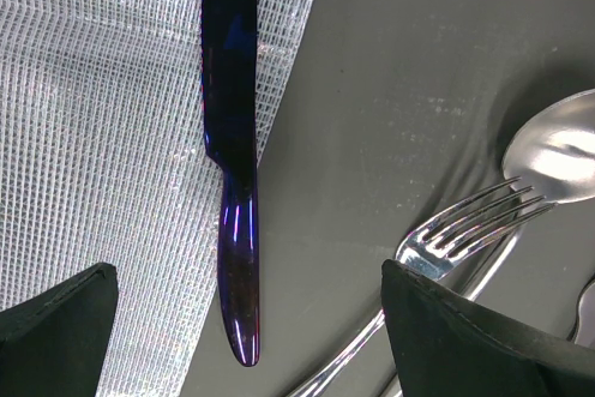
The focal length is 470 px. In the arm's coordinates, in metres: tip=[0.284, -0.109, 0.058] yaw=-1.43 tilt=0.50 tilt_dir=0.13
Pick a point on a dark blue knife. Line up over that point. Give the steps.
Dark blue knife: pixel (228, 23)
Spot straight below the gripper: (247, 224)
Gap right in the image: about -0.006 m
Gap up in the image: about 0.075 m
Image right, in the arm's axes = (cos(yaw), sin(yaw)) = (cos(-1.43), sin(-1.43)) = (0.140, -0.990)
Image up, in the arm's axes = (-sin(yaw), cos(yaw)) = (0.990, 0.140)
Move = gap right * image right + gap up * image up = -0.006 * (0.140, -0.990) + 0.075 * (0.990, 0.140) = (0.073, 0.016) m
Goal = tip + move = (0.284, -0.109) + (0.073, 0.016) = (0.357, -0.093) m
Distance to move = sqrt(0.073^2 + 0.016^2) = 0.075 m
Lined up before moving (within 0.02 m)? 0.075 >= 0.02, so no
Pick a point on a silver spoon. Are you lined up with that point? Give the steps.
Silver spoon: pixel (564, 152)
Spot straight below the gripper: (247, 224)
Gap right in the image: about 0.109 m
Gap up in the image: about 0.033 m
Image right, in the arm's axes = (cos(yaw), sin(yaw)) = (cos(-1.43), sin(-1.43)) = (0.140, -0.990)
Image up, in the arm's axes = (-sin(yaw), cos(yaw)) = (0.990, 0.140)
Move = gap right * image right + gap up * image up = 0.109 * (0.140, -0.990) + 0.033 * (0.990, 0.140) = (0.048, -0.103) m
Goal = tip + move = (0.284, -0.109) + (0.048, -0.103) = (0.332, -0.212) m
Distance to move = sqrt(0.048^2 + (-0.103)^2) = 0.114 m
Lined up (within 0.02 m)? 0.114 >= 0.02, so no
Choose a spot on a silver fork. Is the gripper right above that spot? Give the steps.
Silver fork: pixel (433, 248)
Spot straight below the gripper: (247, 224)
Gap right in the image: about 0.077 m
Gap up in the image: about -0.012 m
Image right, in the arm's axes = (cos(yaw), sin(yaw)) = (cos(-1.43), sin(-1.43)) = (0.140, -0.990)
Image up, in the arm's axes = (-sin(yaw), cos(yaw)) = (0.990, 0.140)
Move = gap right * image right + gap up * image up = 0.077 * (0.140, -0.990) + (-0.012) * (0.990, 0.140) = (-0.001, -0.078) m
Goal = tip + move = (0.284, -0.109) + (-0.001, -0.078) = (0.283, -0.187) m
Distance to move = sqrt((-0.001)^2 + (-0.078)^2) = 0.078 m
Lined up (within 0.02 m)? 0.078 >= 0.02, so no
